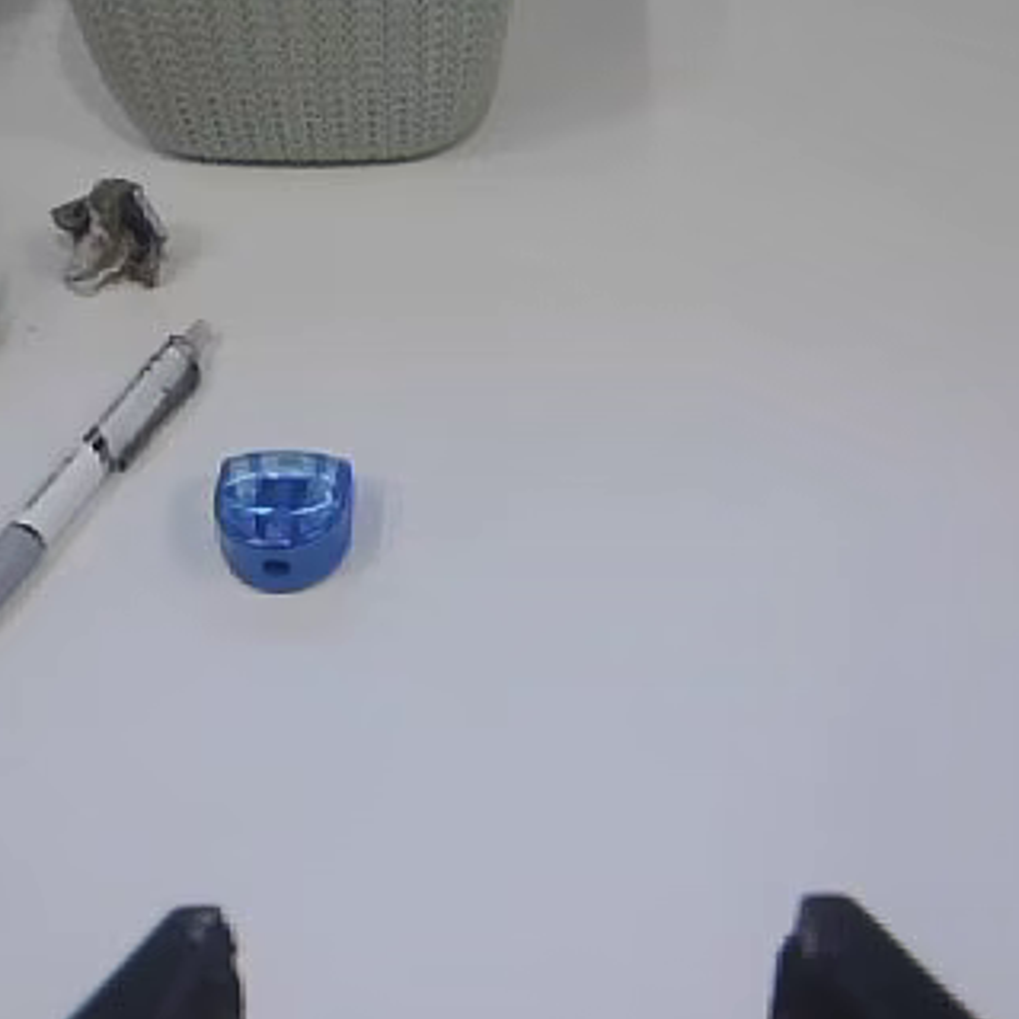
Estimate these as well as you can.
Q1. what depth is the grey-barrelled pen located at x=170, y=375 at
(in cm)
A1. Depth: 46.5 cm.

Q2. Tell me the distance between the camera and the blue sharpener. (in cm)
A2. Looks like 42.7 cm.

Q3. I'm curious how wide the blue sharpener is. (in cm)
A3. That'd be about 3.5 cm.

